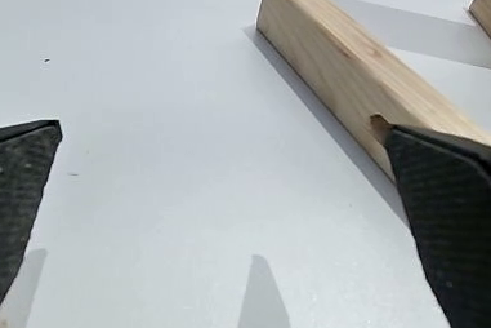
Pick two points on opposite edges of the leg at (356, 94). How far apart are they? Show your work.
Real span: about 3.8 cm
Opposite edges: (337, 118), (393, 52)
Span in pixels = sqrt((393 - 337)^2 + (118 - 52)^2) = 87 px
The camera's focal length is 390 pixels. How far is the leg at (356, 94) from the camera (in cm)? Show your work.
Depth = focal length * real span / span in pixels = 390 * 3.8 / 87 = 17.0 cm
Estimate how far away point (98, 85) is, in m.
0.203
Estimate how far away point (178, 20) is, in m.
0.243
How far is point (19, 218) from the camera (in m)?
0.080
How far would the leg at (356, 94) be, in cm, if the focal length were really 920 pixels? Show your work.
Depth = focal length * real span / span in pixels = 920 * 3.8 / 87 = 40.2 cm
